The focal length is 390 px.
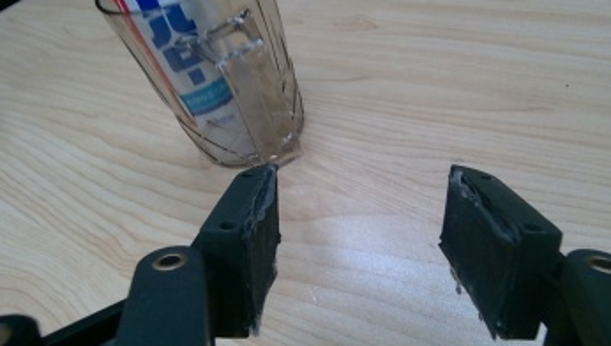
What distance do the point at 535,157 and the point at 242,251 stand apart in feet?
0.566

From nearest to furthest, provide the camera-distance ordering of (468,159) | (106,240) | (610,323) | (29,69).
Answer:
(610,323) < (468,159) < (106,240) < (29,69)

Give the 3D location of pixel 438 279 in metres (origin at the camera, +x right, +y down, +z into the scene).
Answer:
(0.057, 0.046, 0.159)

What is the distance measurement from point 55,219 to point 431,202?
0.724 ft

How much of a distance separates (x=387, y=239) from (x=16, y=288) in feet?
0.647

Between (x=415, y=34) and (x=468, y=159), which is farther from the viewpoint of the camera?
(x=415, y=34)

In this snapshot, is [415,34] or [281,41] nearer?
[281,41]

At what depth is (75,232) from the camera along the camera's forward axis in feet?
0.754

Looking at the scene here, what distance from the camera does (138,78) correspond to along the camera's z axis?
12.99 inches

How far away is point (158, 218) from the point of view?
222 mm

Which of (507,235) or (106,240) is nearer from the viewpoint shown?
(507,235)

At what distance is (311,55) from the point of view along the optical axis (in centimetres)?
29.2

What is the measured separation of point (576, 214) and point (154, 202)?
0.220 metres

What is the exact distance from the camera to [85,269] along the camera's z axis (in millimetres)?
210

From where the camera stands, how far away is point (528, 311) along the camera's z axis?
0.234ft

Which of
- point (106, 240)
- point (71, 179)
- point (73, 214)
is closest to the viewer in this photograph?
point (106, 240)

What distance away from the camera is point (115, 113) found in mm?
302

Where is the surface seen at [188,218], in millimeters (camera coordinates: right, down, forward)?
(-64, 25, 216)

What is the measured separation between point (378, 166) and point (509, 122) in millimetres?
77

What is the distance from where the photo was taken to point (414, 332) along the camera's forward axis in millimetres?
148

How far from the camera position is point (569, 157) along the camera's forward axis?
182 millimetres

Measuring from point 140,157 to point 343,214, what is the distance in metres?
0.147

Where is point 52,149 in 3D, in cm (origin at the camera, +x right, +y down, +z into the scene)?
(-18.4, -1.7, 29.2)
